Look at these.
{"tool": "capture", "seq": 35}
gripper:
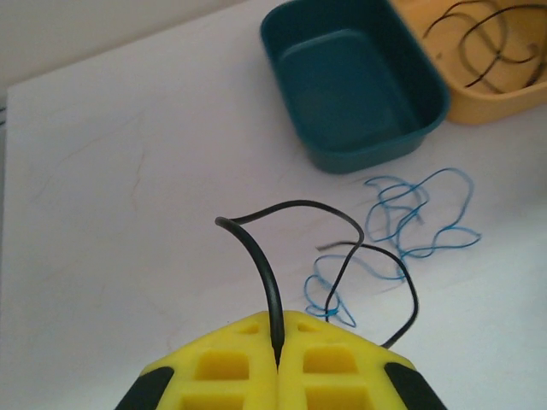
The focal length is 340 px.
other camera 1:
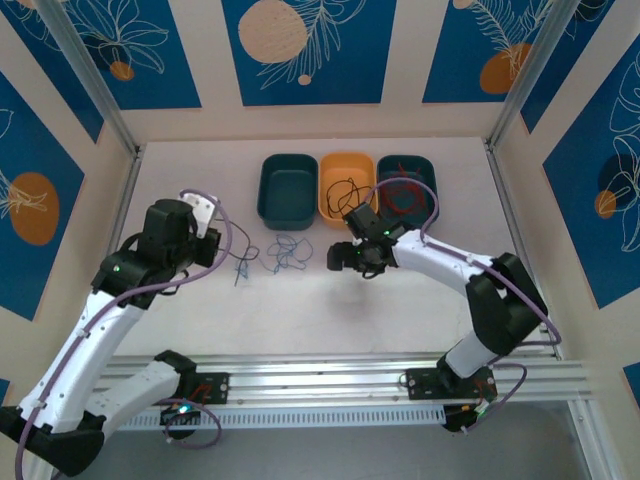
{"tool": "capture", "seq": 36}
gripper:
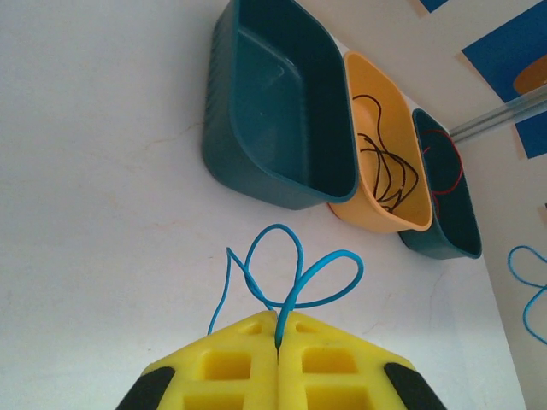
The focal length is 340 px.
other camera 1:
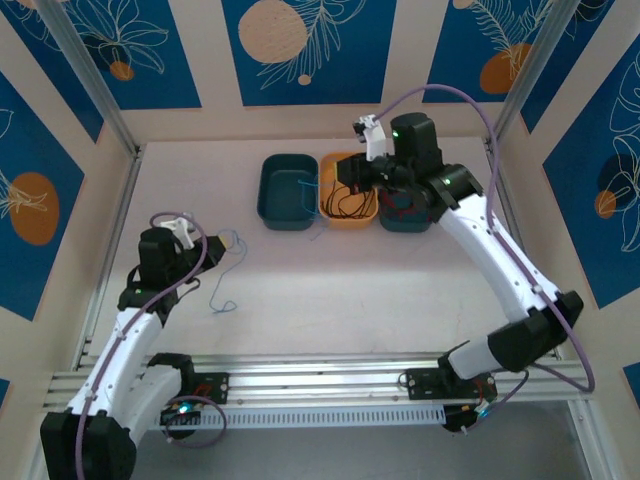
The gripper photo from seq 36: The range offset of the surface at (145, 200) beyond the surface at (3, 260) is 7cm.
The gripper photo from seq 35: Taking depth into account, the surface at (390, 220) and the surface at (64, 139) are 46cm apart.
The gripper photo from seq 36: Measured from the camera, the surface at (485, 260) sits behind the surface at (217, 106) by 50cm.
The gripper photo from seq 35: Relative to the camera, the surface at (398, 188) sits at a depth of 38cm.
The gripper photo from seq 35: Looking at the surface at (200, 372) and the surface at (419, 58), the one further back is the surface at (419, 58).
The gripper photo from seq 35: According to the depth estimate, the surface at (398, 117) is 41cm from the camera.
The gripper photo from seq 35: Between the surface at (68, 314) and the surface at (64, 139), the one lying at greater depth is the surface at (64, 139).
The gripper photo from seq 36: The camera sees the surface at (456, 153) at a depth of 61cm.
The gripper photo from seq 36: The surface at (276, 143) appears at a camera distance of 38cm.
